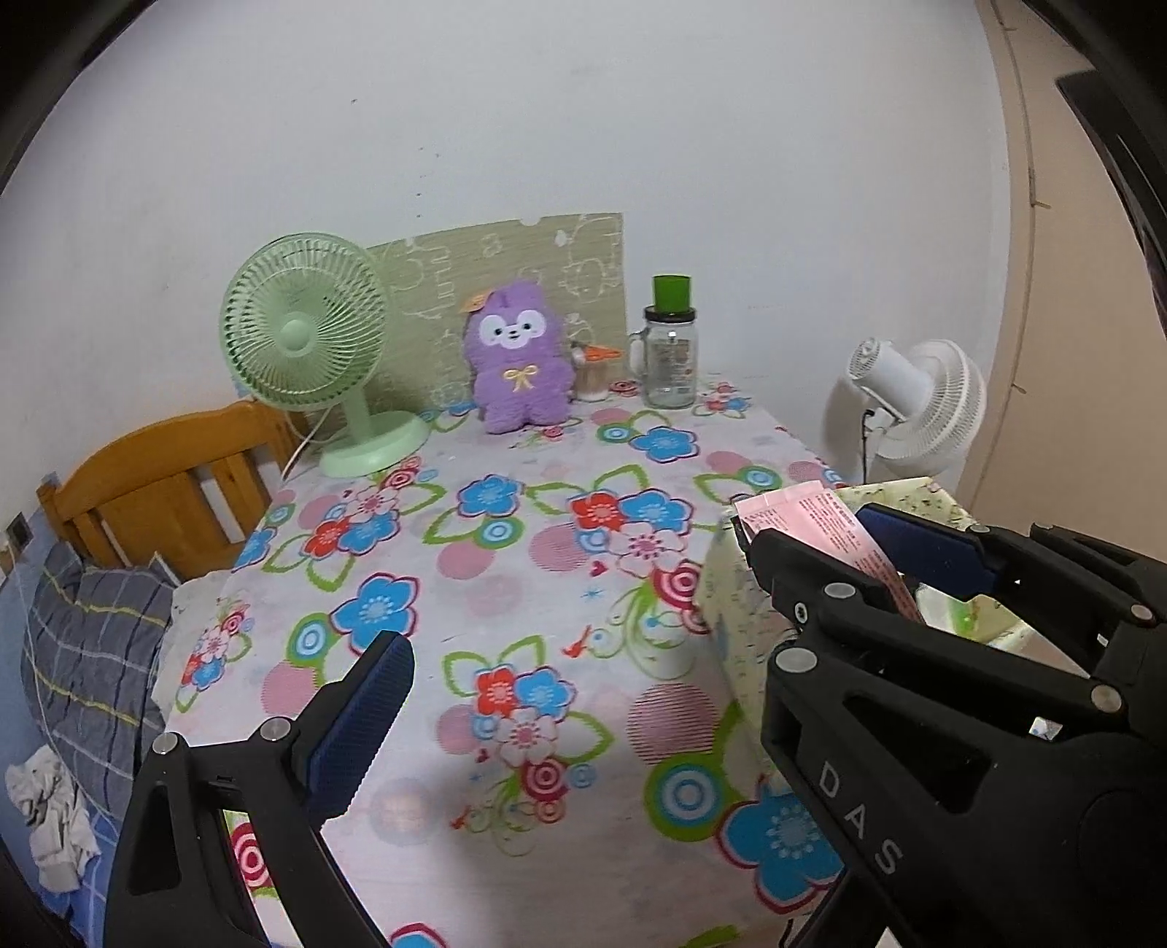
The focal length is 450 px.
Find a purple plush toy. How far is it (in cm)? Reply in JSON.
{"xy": [512, 343], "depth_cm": 56.0}
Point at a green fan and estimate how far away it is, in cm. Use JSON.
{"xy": [305, 308], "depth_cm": 36.6}
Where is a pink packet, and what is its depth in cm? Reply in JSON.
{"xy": [808, 511], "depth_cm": 13.5}
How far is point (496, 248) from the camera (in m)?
0.571
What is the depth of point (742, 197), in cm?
57.2
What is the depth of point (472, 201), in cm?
52.1
